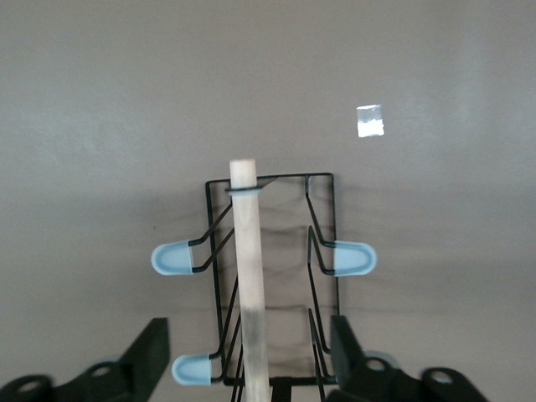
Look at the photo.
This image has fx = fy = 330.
Query: Determine the axial distance between the fingertips and the rod at (249, 276). (Unit: mm)
Result: 8 mm.
Query: What left-right and up-down translation of the end effector aligns it with the rod at (249, 276), leaving depth alone (mm)?
Result: Left: 1 mm, up: 24 mm.
